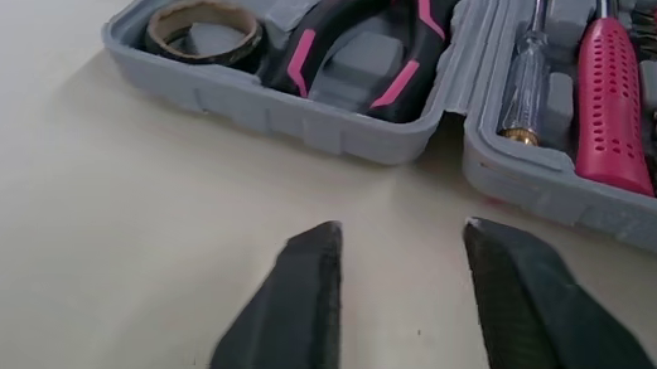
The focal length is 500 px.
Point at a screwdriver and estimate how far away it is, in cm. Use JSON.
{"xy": [610, 158], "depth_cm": 14.9}
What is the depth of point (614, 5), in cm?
21.9
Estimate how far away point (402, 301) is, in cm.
13.0
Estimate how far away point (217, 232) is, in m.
0.14
